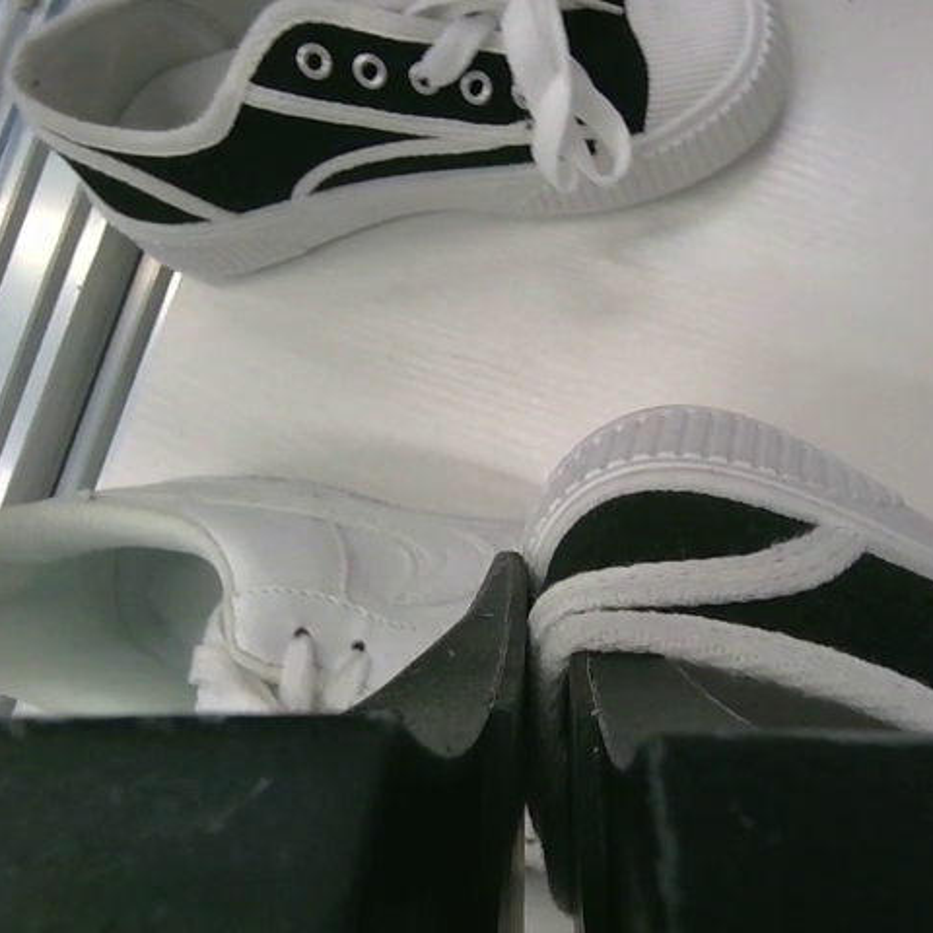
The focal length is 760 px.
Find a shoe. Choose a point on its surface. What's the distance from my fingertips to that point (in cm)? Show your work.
Where the fingertips would meet: pixel (552, 576), depth ≈ 14.9 cm
Shoe: pixel (236, 135), depth ≈ 22.1 cm
Forward = object depth - fingertip depth = 22.1 - 14.9 = 7.2 cm
Right of the fingertips ≈ -9.4 cm
Down from the fingertips ≈ -11.9 cm
Total distance = √(forward² + right² + down²) = √(7.2² + (-9.4)² + (-11.9)²) = 16.8 cm
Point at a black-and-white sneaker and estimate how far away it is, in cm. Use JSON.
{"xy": [698, 539], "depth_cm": 12.1}
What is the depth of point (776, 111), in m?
0.263
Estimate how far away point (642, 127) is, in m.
0.235
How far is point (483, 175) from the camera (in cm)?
24.8
